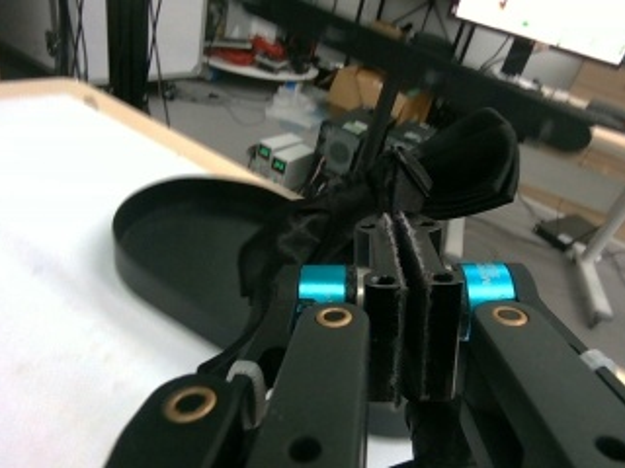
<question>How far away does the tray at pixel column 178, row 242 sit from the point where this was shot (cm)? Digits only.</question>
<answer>35.5</answer>
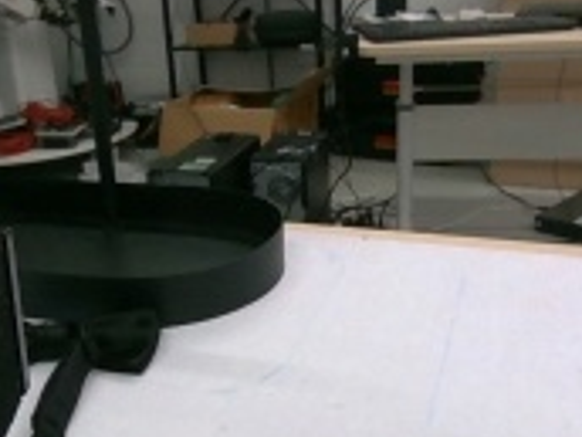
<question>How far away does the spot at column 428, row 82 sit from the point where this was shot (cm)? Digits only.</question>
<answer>278.5</answer>
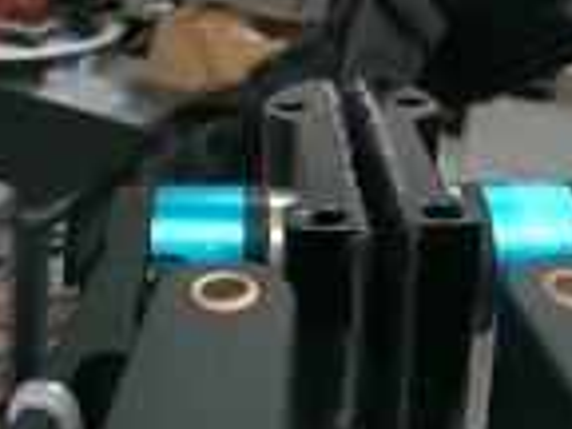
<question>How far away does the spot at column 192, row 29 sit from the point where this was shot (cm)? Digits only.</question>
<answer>256.0</answer>
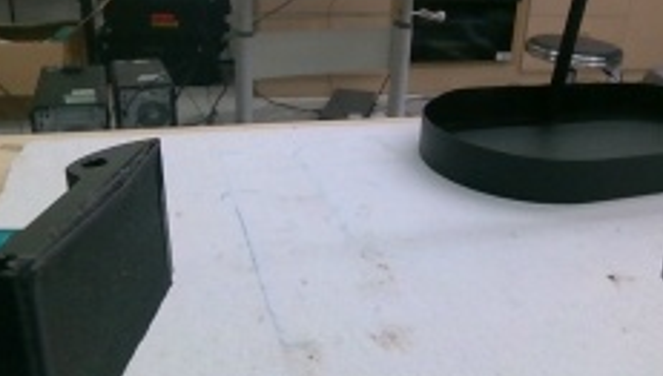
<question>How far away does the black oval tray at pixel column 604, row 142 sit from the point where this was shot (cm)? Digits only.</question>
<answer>49.3</answer>
